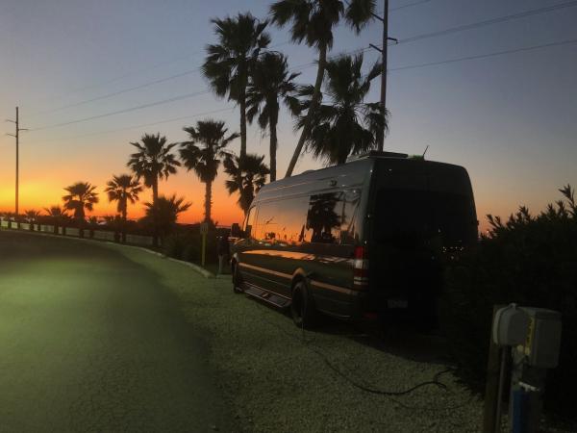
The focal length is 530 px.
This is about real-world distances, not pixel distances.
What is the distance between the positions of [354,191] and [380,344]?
231 centimetres

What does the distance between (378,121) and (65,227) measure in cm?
4801

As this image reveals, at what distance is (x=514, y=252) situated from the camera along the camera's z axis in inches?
173

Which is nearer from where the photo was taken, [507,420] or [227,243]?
[507,420]

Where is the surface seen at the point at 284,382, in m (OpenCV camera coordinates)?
(-0.05, 1.82, 5.82)

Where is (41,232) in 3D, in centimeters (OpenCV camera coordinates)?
(-2882, 185, 6206)

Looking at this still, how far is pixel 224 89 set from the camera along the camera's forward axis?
28688mm

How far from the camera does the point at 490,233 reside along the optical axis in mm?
5176

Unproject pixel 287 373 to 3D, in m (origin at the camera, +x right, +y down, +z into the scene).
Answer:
(-0.02, 1.82, 6.16)

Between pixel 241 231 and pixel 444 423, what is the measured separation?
940 centimetres

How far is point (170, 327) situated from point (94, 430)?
15.2 feet

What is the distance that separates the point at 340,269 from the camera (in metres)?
7.58

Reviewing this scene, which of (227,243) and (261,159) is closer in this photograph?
(227,243)

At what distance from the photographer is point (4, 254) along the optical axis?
1016 inches

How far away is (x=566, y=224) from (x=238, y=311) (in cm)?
753

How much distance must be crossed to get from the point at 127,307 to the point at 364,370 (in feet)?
19.9

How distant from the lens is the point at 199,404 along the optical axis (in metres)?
5.05

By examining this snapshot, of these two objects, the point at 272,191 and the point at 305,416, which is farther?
the point at 272,191

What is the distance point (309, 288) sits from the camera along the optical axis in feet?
28.8

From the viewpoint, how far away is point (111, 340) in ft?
25.1

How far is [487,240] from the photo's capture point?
504 centimetres

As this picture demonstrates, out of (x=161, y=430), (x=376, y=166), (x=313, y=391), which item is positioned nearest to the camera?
(x=161, y=430)

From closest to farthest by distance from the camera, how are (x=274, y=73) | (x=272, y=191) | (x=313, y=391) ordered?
(x=313, y=391) → (x=272, y=191) → (x=274, y=73)
